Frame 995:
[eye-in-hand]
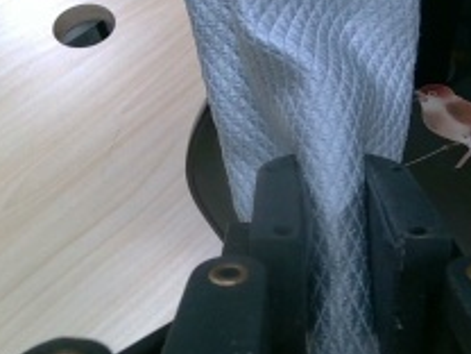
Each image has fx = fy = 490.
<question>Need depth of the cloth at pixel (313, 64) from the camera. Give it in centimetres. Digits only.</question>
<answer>8.8</answer>
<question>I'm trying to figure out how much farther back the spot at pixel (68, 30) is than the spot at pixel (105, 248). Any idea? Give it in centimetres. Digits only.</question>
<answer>10.0</answer>
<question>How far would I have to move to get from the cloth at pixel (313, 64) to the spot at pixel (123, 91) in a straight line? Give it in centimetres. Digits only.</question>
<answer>30.7</answer>
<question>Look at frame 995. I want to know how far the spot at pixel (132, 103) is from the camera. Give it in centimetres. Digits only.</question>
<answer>37.1</answer>
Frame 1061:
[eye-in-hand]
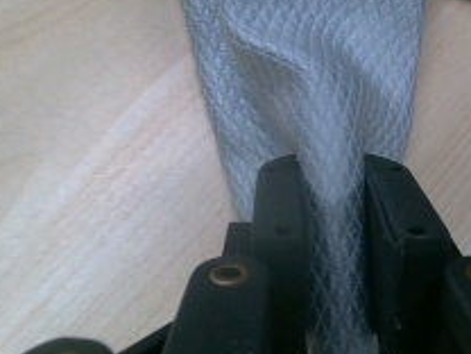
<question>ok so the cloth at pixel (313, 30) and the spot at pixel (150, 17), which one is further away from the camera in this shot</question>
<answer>spot at pixel (150, 17)</answer>
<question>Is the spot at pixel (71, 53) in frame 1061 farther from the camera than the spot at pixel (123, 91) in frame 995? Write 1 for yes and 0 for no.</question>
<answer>0</answer>
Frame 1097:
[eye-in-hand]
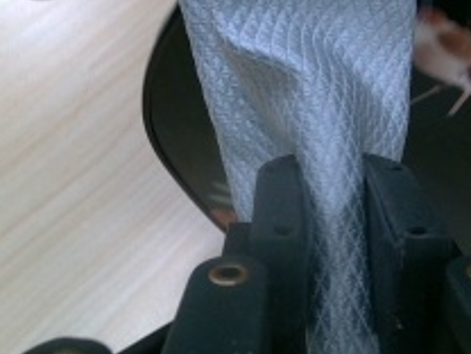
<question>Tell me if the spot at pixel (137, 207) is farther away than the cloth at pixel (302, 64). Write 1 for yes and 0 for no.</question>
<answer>1</answer>
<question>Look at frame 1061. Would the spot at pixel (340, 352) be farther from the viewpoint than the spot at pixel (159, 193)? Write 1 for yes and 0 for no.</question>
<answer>0</answer>
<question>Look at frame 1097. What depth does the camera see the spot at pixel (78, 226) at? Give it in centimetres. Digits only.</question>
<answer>29.2</answer>
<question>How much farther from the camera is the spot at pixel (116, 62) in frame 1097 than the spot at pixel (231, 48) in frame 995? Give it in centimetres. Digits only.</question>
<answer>24.3</answer>
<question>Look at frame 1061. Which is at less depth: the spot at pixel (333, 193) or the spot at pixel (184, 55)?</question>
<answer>spot at pixel (333, 193)</answer>
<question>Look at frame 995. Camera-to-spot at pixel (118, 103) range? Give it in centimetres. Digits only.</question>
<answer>37.2</answer>
